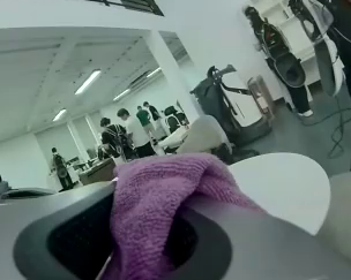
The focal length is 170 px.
> Which has the lower depth value, the spot at pixel (72,84) or the spot at pixel (36,70)? Return JSON.
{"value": "spot at pixel (36,70)"}
> Can you tell how much farther the camera is from the spot at pixel (154,3) than from the spot at pixel (268,10)? Use feet. Return JSON.
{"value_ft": 3.6}
> Which is the more distant of the spot at pixel (277,175) and the spot at pixel (39,67)? Return JSON.
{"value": "spot at pixel (39,67)"}
> Depth reading at the spot at pixel (112,56)? Use feet. Return JSON.
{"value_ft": 11.8}
> I want to know how far the spot at pixel (36,70) is from the spot at pixel (277,175). Use feet. Return JSON.
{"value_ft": 11.7}
